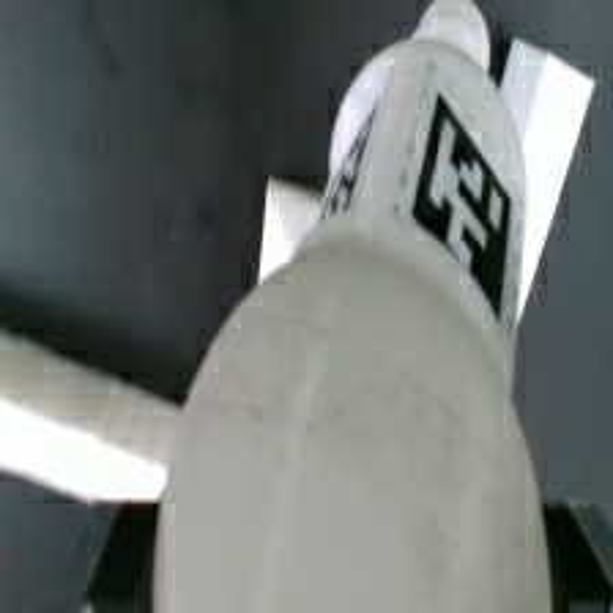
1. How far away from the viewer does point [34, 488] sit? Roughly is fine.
roughly 0.24 meters
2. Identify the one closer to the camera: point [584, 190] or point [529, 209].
point [529, 209]
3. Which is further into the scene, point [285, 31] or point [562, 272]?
point [562, 272]
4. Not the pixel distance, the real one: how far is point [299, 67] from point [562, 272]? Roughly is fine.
roughly 0.14 meters
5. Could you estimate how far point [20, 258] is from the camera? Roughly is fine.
roughly 0.21 meters
